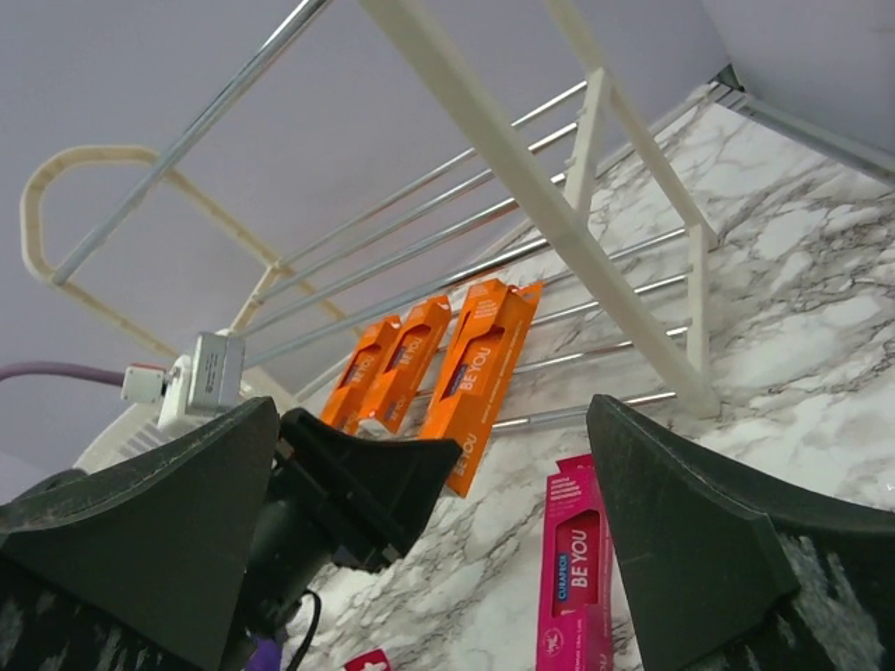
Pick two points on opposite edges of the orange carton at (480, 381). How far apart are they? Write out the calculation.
True span ≈ 5.1 cm
Endpoints: (442, 368), (505, 390)
Span in pixels = √((505 - 442)² + (390 - 368)²) = 67 px
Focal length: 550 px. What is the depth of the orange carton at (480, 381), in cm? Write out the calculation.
Distance from the camera = focal length · true span / span in pixels = 550 · 5.1 / 67 = 41.9 cm
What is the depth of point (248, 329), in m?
0.58
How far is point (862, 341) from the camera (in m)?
0.35
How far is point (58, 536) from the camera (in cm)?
6.9
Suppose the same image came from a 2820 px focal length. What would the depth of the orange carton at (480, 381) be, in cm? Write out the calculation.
Distance from the camera = focal length · true span / span in pixels = 2820 · 5.1 / 67 = 214.7 cm
